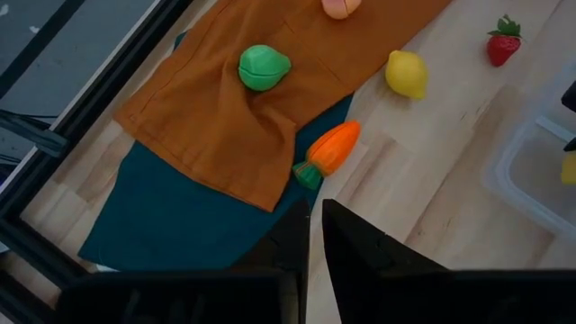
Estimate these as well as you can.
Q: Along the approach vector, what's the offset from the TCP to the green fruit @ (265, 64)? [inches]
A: About 9.5 inches.
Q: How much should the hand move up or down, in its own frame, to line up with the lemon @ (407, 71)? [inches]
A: 1.7 inches up.
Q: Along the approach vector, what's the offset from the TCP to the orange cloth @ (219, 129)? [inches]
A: About 8.9 inches.
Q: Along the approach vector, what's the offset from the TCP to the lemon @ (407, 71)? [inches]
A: About 9.7 inches.
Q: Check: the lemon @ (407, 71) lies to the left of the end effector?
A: No.
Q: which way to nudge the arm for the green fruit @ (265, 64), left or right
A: Left.
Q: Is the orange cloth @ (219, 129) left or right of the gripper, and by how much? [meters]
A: 0.091 meters left.
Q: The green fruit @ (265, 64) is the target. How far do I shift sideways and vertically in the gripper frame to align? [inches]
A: 1.5 inches left, 2.0 inches up.
